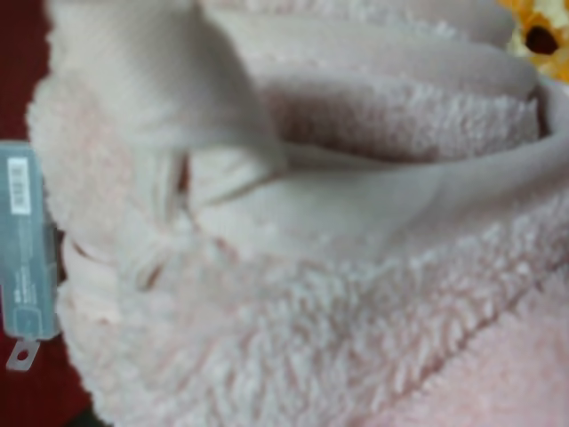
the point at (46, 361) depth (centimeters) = 35.9
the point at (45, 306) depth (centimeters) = 33.0
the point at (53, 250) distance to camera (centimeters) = 33.0
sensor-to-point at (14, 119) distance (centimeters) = 33.4
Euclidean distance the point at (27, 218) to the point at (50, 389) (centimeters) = 12.1
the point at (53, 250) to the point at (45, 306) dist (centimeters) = 3.4
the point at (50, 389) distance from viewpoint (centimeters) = 36.2
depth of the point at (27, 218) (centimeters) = 32.2
